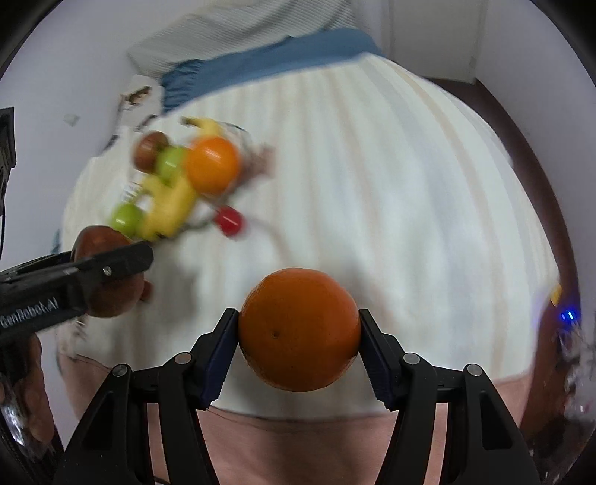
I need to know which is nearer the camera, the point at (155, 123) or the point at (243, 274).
the point at (243, 274)
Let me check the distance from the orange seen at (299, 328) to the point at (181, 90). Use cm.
143.5 centimetres
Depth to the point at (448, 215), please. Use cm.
14.5 centimetres
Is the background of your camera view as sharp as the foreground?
No, the background looks blurrier than the foreground.
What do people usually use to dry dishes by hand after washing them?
A dish towel
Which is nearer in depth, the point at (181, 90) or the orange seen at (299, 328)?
the orange seen at (299, 328)
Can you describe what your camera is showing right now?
A black gripper holds a round orange fruit above a bed with a pale striped cover, where a group of colorful fruit sits, while another gripper at the left holds a round brownish-red object.
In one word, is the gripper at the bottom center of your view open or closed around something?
Closed
